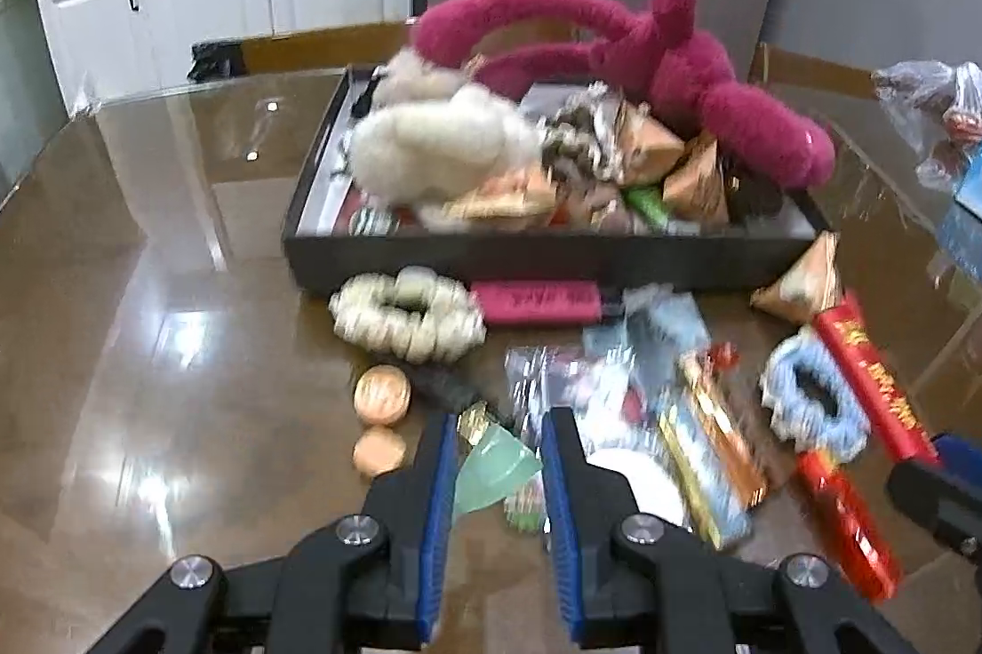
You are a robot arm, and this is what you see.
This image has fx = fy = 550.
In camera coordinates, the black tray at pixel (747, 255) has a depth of 28 centimeters.
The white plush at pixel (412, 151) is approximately 5 centimeters in width.
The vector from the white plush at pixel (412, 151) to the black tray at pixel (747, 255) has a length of 19 centimeters.
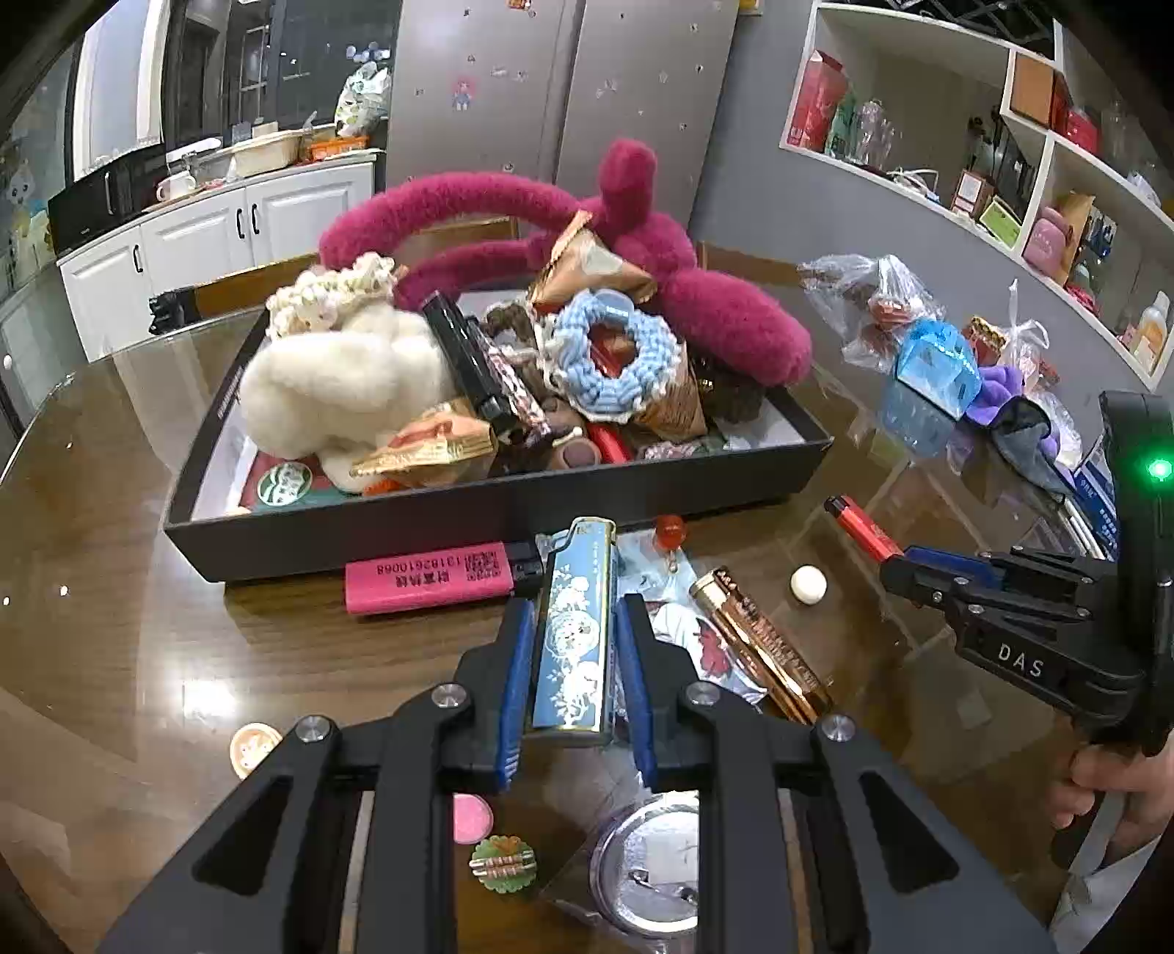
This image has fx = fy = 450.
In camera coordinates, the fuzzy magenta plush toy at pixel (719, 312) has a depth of 20 centimeters.
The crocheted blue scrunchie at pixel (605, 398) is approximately 5 centimeters in width.
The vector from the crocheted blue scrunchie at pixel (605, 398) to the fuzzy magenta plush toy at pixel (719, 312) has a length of 8 centimeters.
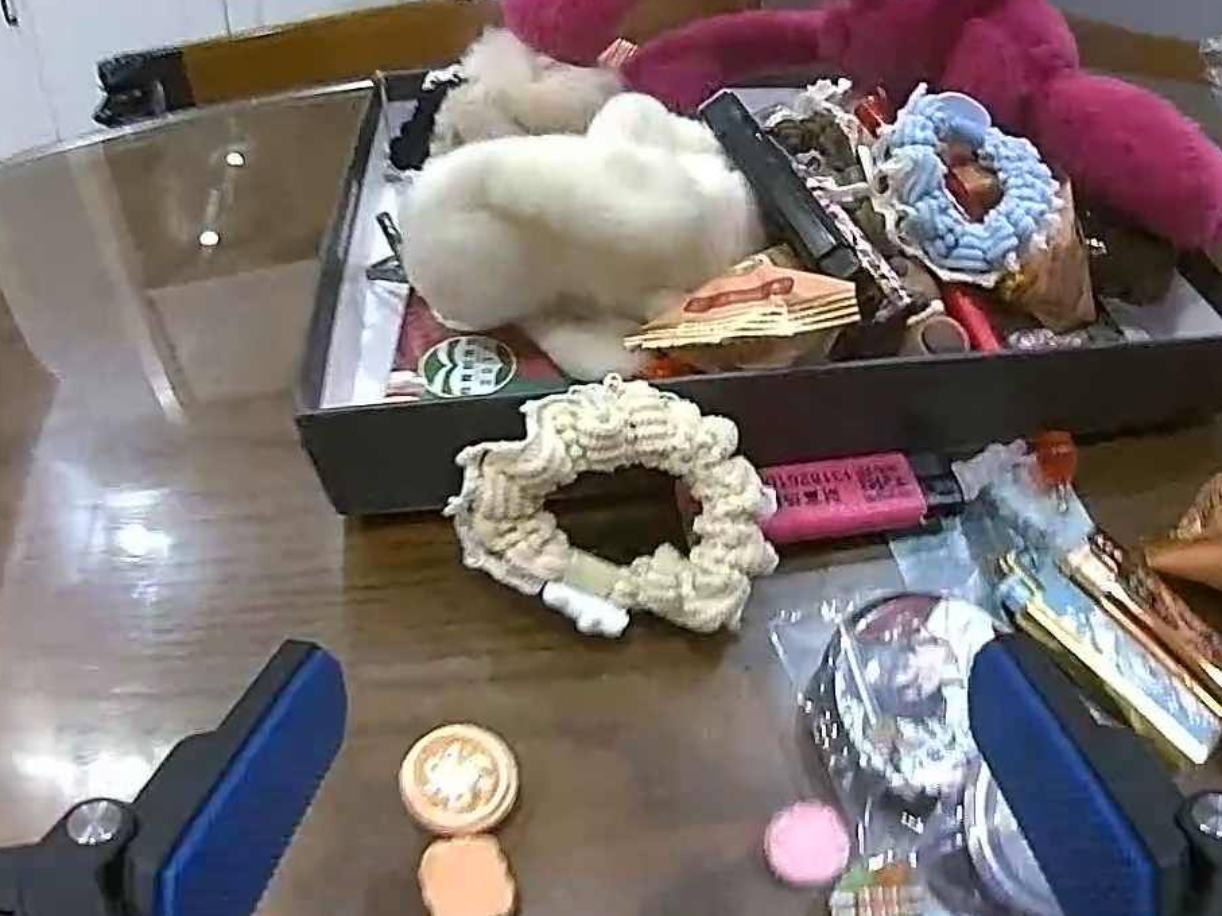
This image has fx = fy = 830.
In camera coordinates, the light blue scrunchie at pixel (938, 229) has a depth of 23 centimeters.
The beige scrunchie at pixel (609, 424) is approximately 6 centimeters in width.
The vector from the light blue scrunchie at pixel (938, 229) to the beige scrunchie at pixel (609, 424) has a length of 12 centimeters.
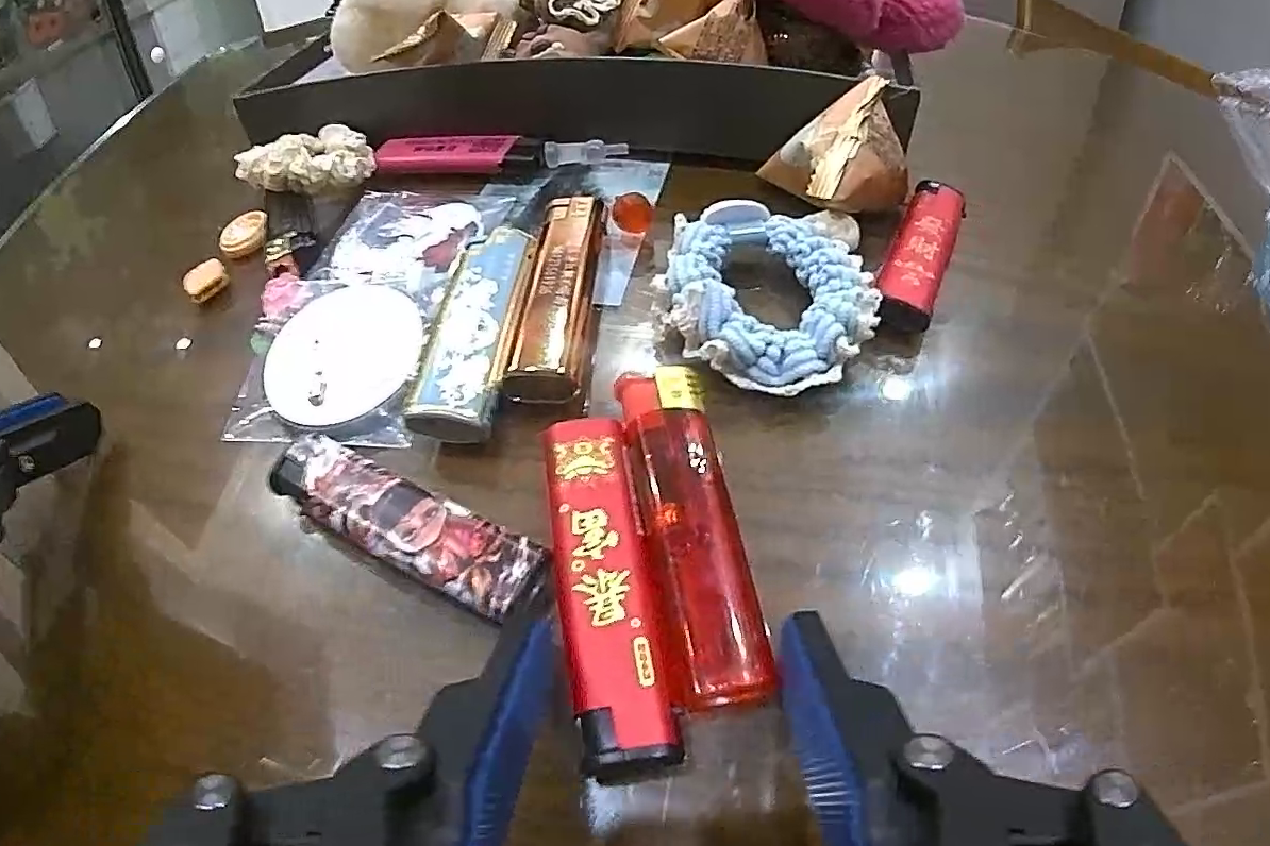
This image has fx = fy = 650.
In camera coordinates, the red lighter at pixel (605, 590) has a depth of 13 centimeters.
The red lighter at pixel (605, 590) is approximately 2 centimeters in width.
